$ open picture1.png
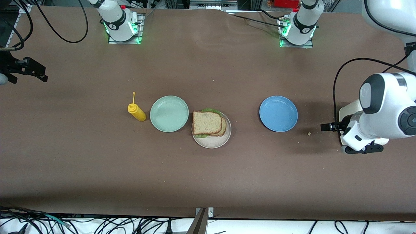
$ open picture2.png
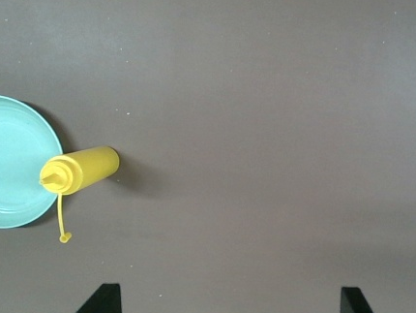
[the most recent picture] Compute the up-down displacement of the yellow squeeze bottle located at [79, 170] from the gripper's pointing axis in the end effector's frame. Up: 1.4 cm
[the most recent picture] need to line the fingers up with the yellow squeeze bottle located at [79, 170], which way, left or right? Left
